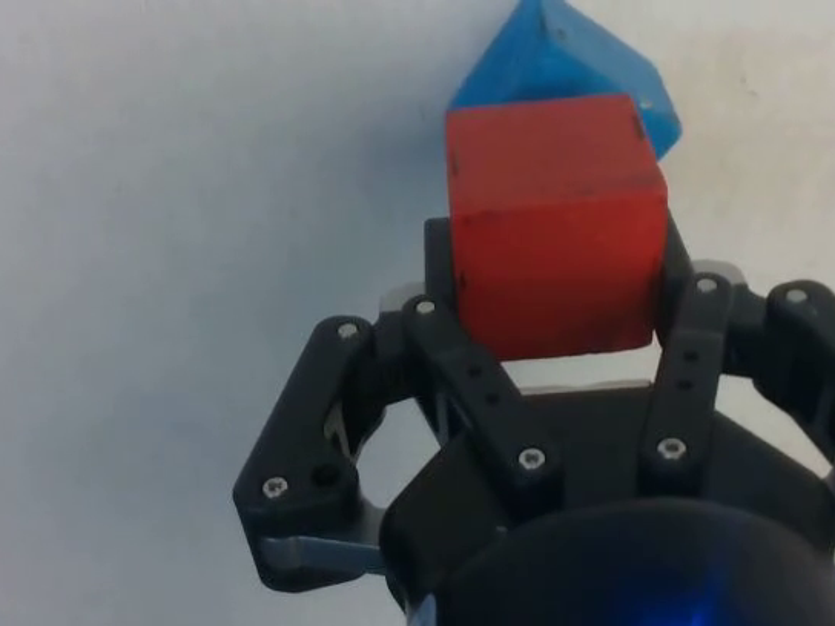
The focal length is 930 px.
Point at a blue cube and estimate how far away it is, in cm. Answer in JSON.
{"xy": [573, 69], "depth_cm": 26.3}
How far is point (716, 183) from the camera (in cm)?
34.1
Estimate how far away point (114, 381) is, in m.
0.402
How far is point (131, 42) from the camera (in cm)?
30.7
